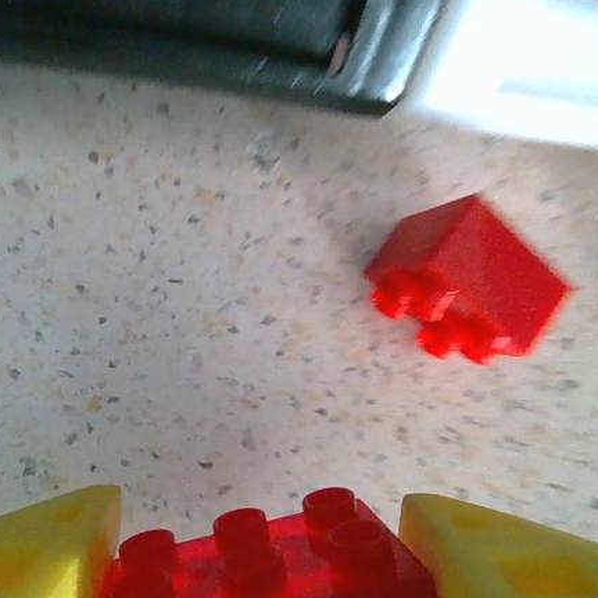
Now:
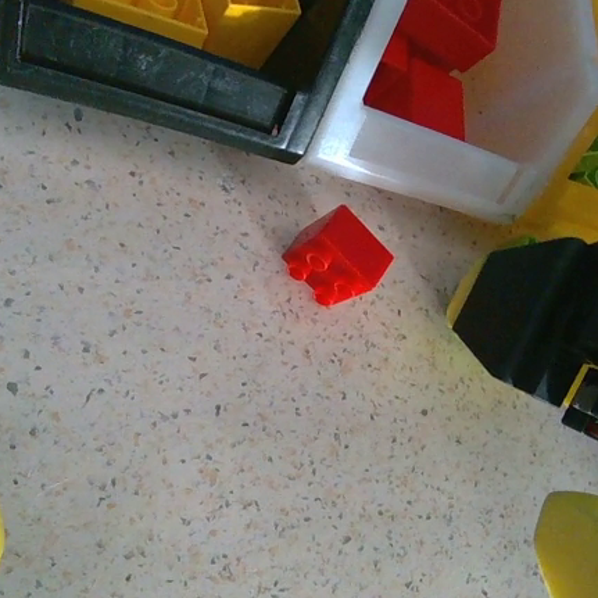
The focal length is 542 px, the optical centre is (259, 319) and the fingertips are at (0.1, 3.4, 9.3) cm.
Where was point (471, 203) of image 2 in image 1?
out of view
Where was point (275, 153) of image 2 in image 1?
[343, 103]
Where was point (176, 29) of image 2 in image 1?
out of view
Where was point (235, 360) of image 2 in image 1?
[278, 458]
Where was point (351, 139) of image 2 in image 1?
[497, 55]
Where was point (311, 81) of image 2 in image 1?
out of view
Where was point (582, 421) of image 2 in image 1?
out of view
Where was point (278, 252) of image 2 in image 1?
[357, 264]
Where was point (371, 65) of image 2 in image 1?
out of view
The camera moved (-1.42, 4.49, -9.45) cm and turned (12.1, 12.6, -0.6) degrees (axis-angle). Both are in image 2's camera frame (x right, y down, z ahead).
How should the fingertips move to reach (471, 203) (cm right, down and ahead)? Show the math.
In image 1: out of view, so can't triangulate
Depth by eye: about 24.9 cm
Right of the camera = (x - centre x) * depth / focal length = (471 - 259) * 24.9 / 542 = 9.7 cm
Down from the camera = (y - centre y) * depth / focal length = (203 - 319) * 24.9 / 542 = -5.3 cm
Offset = (right, down, depth) - fingertips = (9.7, -5.3, 24.9) - (0.1, 3.4, 9.3) = (9.6, -8.7, 15.6) cm
If I closed now, would that point be between the fingertips? no
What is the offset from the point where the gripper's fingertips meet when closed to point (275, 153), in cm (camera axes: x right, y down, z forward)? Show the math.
In image 1: (343, 103)
Lens distortion: small
Corrected for the turn = (343, 103) rotated by (-12.1, -12.6, 0.6) degrees = (223, 229)
Shift in y = 229 - 153 = 76 px
Pixels from centre = 229 - 319 = -90 px
Depth = (focal length * move down - pixels from centre * move ahead) / shift = (542 * 4.49 - (-90) * (-9.45)) / 76 = (2433.58 - 850.5) / 76 = 1583.08 / 76 = 20.8 cm
Right of the camera = (x - centre x) * depth / focal length = (275 - 259) * 20.8 / 542 = 0.6 cm
Down from the camera = (y - centre y) * depth / focal length = (153 - 319) * 20.8 / 542 = -6.4 cm
Offset = (right, down, depth) - fingertips = (0.6, -6.4, 20.8) - (0.1, 3.4, 9.3) = (0.5, -9.8, 11.5) cm
If I closed now, would that point be between the fingertips? no
